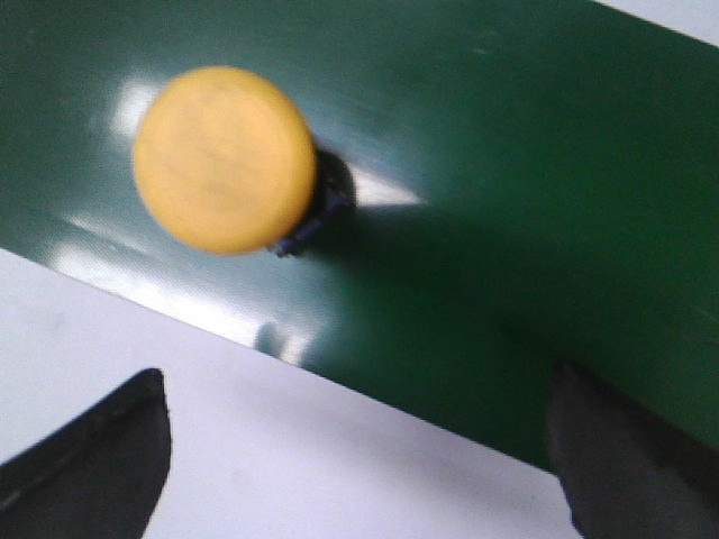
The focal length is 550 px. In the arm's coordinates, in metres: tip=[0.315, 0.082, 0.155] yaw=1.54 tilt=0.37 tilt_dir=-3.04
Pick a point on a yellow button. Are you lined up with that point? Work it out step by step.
Yellow button: pixel (223, 152)
Where the gripper would land: (379, 351)
Error right in the picture: about -0.028 m
Error up in the picture: about 0.053 m
Picture right, in the arm's axes = (cos(yaw), sin(yaw)) = (cos(1.54), sin(1.54)) = (0.031, 1.000)
Picture up, in the arm's axes = (-sin(yaw), cos(yaw)) = (-1.000, 0.031)
Move = error right * picture right + error up * picture up = -0.028 * (0.031, 1.000) + 0.053 * (-1.000, 0.031) = (-0.054, -0.026) m
New position = tip + move = (0.315, 0.082) + (-0.054, -0.026) = (0.261, 0.056) m
Length of the move = sqrt((-0.054)^2 + (-0.026)^2) = 0.060 m
Lined up (within 0.02 m)? 0.060 >= 0.02, so no
